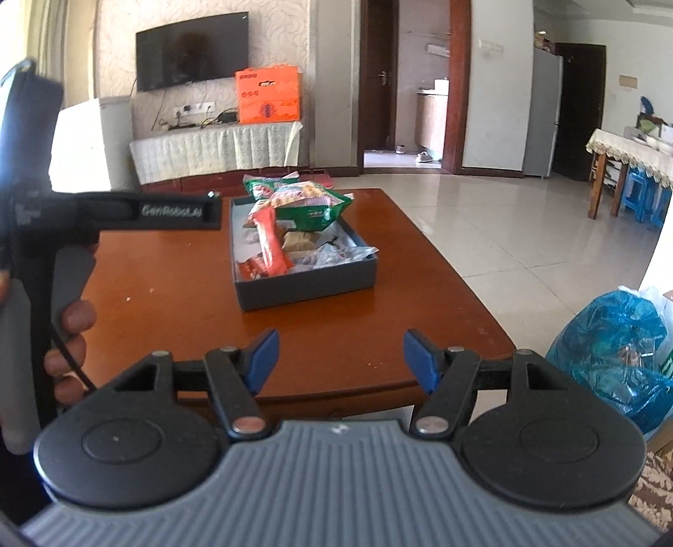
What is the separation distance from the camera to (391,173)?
270.1 cm

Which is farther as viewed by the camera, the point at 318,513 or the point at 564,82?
the point at 564,82

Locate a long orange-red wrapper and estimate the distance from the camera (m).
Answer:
[272, 239], 0.433 m

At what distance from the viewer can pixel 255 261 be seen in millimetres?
448

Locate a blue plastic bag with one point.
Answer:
[614,354]

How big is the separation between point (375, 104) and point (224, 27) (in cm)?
224.5

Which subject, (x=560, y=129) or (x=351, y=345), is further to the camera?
(x=560, y=129)

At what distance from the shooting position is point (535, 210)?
2.061 m

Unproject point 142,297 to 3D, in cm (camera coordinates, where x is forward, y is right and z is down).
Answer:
(39.7, -30.1, 6.0)

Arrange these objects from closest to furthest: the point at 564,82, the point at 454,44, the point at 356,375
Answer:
the point at 356,375
the point at 454,44
the point at 564,82

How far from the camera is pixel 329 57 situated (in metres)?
2.035

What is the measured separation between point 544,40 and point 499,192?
204.8 centimetres

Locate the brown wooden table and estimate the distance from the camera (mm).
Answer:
(177, 294), 410 mm

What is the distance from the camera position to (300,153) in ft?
7.774

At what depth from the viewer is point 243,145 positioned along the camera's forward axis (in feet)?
6.196

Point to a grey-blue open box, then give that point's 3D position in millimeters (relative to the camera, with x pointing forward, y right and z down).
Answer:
(307,288), at (399, -45, 38)

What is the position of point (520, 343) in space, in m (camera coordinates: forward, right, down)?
(0.895, 0.593, 0.287)

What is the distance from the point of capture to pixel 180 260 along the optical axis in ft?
1.601

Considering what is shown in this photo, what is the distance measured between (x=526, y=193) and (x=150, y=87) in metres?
3.325

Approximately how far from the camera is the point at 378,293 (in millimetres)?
426

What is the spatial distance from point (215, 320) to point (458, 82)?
289.1 cm
